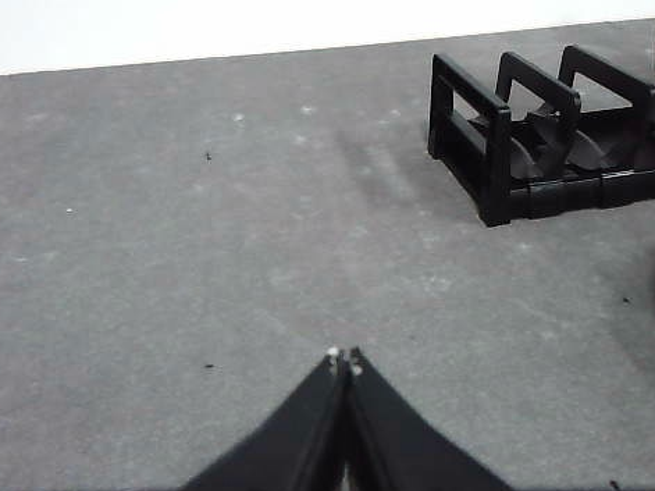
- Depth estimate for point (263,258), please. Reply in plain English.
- The z-distance from the camera to point (263,258) is 38.2 cm.
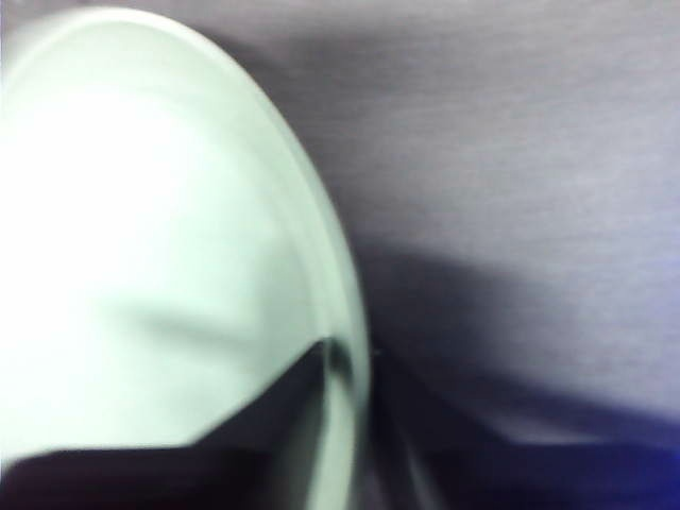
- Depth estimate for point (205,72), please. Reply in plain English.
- The z-distance from the camera to point (205,72) is 15.1 cm.
